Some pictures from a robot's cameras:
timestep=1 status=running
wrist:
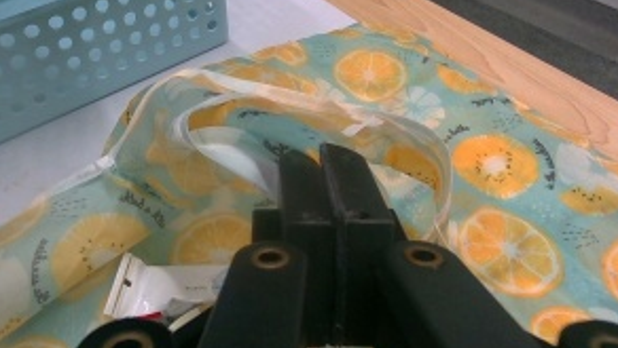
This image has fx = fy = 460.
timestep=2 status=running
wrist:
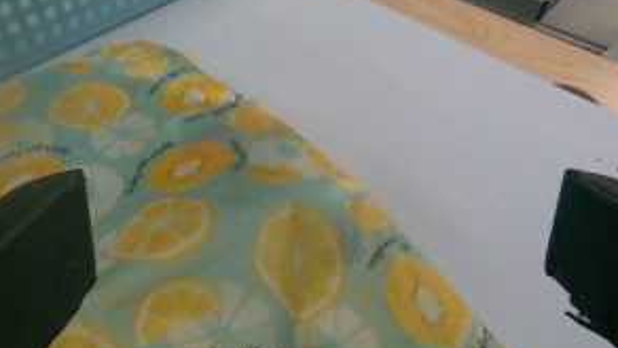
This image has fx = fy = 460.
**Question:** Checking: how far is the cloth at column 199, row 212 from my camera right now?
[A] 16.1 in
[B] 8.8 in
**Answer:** [B] 8.8 in

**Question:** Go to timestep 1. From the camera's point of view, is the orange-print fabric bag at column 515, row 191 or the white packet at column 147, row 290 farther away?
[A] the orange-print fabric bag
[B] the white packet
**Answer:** [A] the orange-print fabric bag

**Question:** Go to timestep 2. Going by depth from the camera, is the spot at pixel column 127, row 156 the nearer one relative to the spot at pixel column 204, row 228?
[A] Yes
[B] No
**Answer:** [B] No

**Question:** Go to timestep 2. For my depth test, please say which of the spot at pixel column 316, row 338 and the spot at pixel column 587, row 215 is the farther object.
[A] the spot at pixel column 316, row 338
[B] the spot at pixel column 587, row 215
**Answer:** [A] the spot at pixel column 316, row 338

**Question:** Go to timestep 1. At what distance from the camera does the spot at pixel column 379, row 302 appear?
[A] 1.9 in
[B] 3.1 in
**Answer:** [B] 3.1 in

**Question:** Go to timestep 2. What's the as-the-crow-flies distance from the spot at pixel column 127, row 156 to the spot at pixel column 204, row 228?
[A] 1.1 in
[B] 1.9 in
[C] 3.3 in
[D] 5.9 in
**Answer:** [C] 3.3 in

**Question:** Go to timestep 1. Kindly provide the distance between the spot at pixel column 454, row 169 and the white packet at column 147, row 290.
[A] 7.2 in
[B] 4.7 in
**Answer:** [A] 7.2 in

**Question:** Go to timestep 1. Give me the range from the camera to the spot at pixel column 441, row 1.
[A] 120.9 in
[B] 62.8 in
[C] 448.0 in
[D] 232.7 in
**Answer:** [B] 62.8 in

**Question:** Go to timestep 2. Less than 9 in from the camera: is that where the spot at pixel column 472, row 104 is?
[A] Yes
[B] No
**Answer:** [B] No

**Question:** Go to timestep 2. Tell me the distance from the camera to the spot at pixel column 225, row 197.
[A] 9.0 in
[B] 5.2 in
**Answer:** [A] 9.0 in

